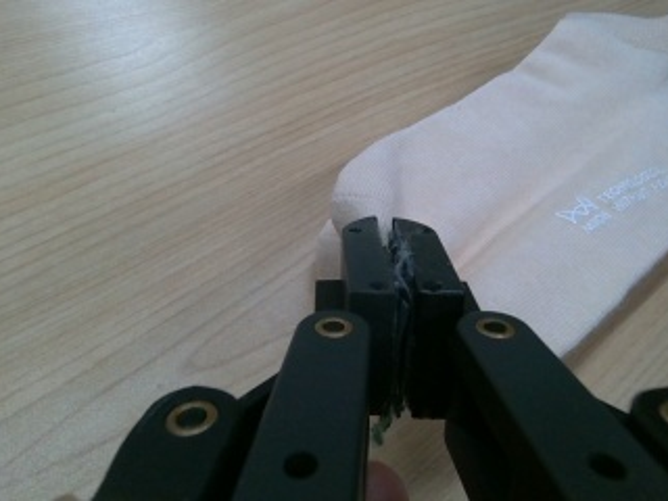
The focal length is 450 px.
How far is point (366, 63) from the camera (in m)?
0.197
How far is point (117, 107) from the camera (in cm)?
16.7
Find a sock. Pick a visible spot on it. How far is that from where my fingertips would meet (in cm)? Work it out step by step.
Where the fingertips would meet: pixel (379, 280), depth ~ 11.4 cm
Sock: pixel (602, 151), depth ~ 14.6 cm
Ahead = object depth - fingertip depth = 14.6 - 11.4 = 3.2 cm
Right of the fingertips ~ 7.5 cm
Down from the fingertips ~ -4.0 cm
Total distance = sqrt(ahead**2 + right**2 + down**2) = sqrt(3.2**2 + 7.5**2 + (-4.0)**2) = 9.1 cm
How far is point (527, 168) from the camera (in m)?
0.141
